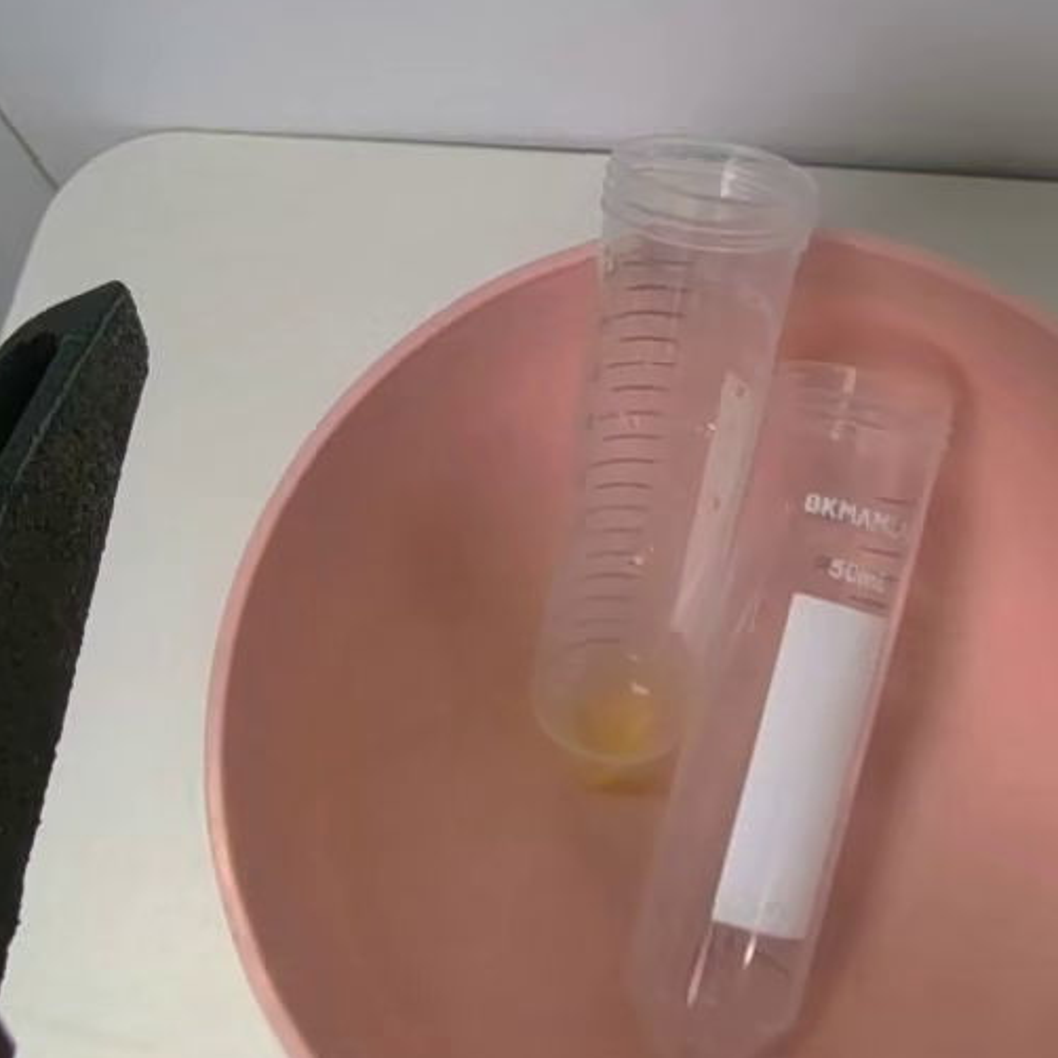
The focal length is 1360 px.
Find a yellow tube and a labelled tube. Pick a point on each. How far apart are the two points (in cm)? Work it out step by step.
Yellow tube: at (658, 462), depth ≈ 24.6 cm
Labelled tube: at (787, 736), depth ≈ 21.0 cm
Gap in the image plane ≈ 4.4 cm
Depth gap = 24.6 - 21.0 = 3.6 cm
Total distance = sqrt(gap in the image plane^2 + depth gap^2) = sqrt(4.4^2 + 3.6^2) = 5.7 cm
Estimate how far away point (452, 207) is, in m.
0.317
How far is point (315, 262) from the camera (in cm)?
31.5
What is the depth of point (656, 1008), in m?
0.220
